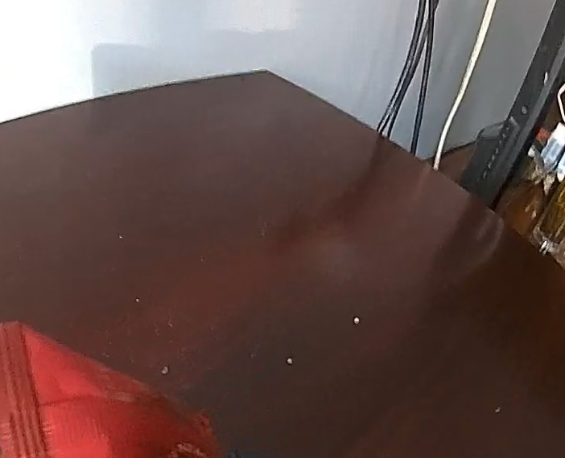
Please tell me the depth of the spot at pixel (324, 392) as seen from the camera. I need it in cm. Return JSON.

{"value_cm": 18.6}

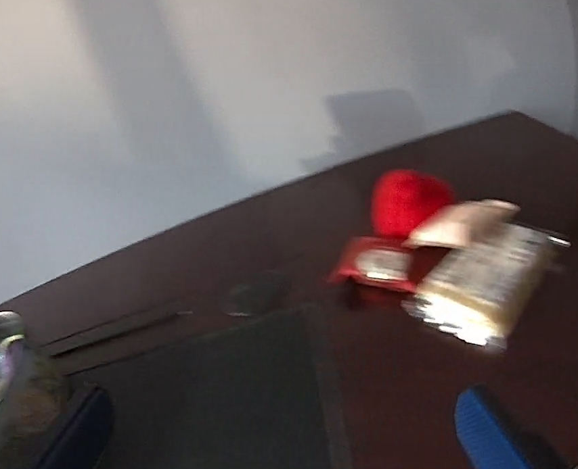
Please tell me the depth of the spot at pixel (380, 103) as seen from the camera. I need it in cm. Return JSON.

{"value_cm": 51.0}

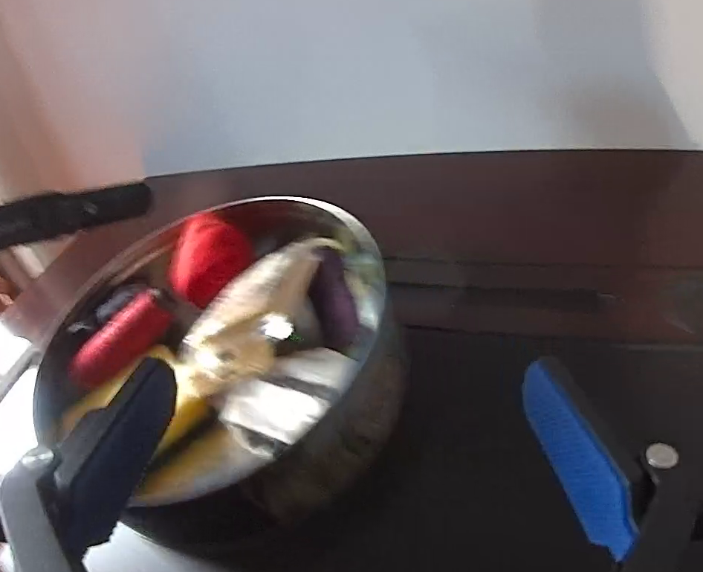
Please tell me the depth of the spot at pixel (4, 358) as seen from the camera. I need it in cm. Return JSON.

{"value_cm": 40.3}

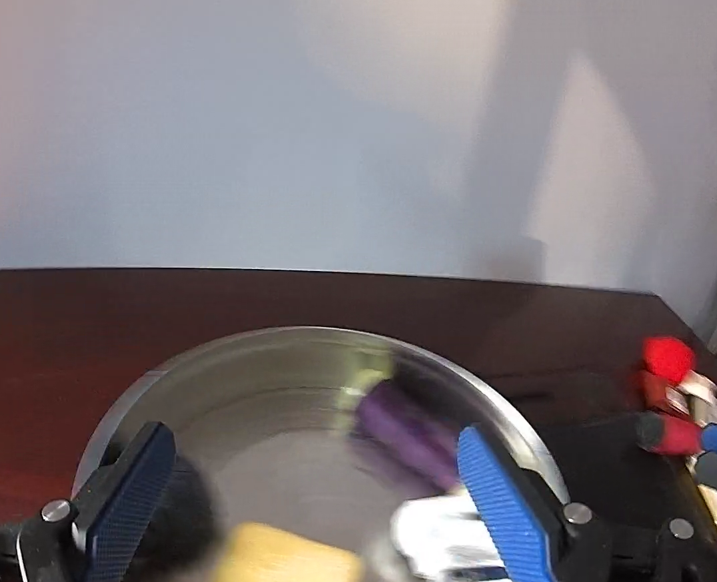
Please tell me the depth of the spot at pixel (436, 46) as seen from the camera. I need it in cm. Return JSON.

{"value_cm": 35.7}

